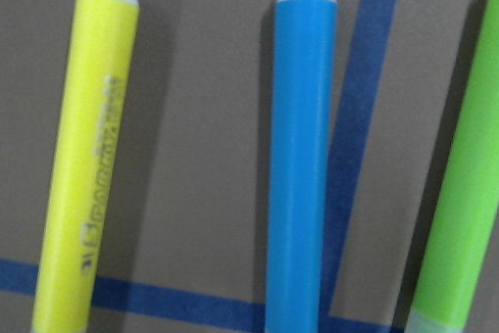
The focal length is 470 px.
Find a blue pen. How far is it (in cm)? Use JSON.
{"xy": [306, 6], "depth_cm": 11.6}
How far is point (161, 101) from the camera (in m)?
0.134
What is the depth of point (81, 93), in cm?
12.0
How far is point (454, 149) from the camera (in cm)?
13.1
